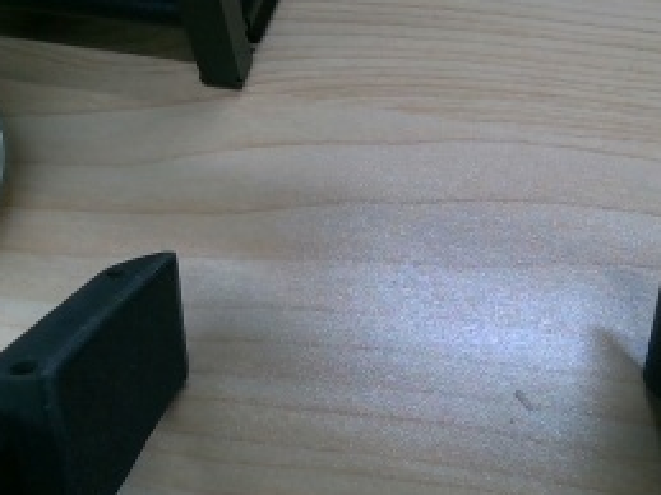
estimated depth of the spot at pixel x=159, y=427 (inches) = 2.8
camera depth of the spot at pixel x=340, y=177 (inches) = 3.3
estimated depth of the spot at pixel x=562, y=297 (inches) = 2.8
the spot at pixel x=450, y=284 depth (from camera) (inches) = 2.9
